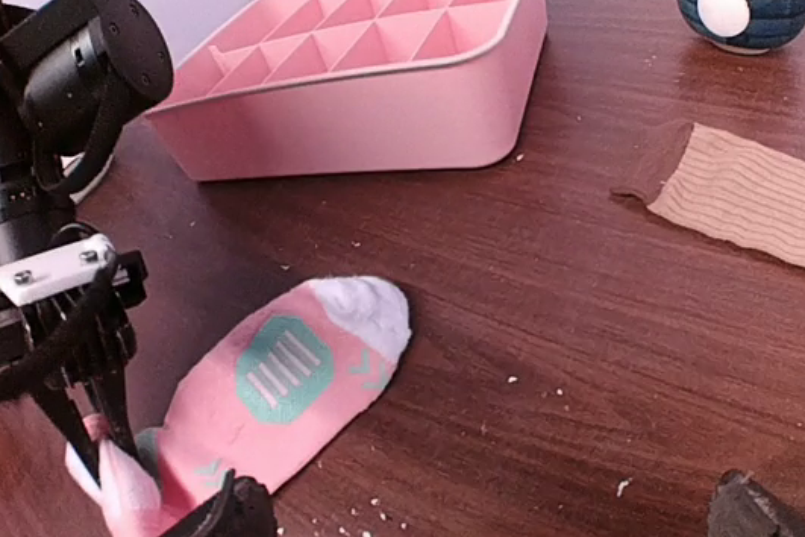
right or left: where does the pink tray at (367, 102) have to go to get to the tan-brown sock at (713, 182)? right
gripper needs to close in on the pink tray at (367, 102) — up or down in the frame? up
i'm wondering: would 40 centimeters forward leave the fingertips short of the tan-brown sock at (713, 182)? no
